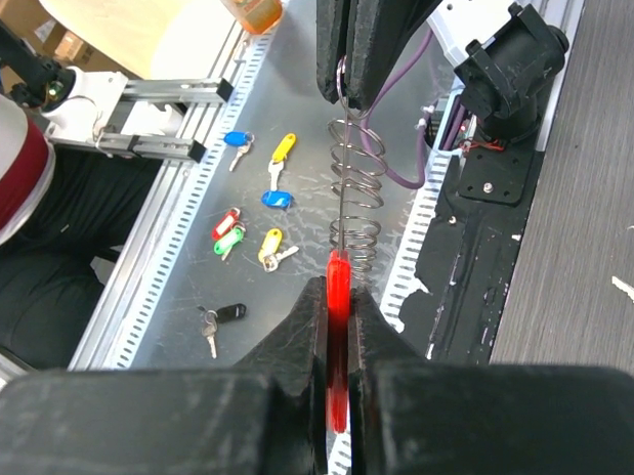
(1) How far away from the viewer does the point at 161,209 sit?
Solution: The point at 161,209 sits 73.4 cm from the camera.
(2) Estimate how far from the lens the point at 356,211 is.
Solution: The point at 356,211 sits 55.5 cm from the camera.
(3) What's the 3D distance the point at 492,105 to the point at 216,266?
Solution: The real-world distance between the point at 492,105 and the point at 216,266 is approximately 41.6 cm.
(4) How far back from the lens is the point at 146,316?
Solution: In camera coordinates, the point at 146,316 has a depth of 66.5 cm.
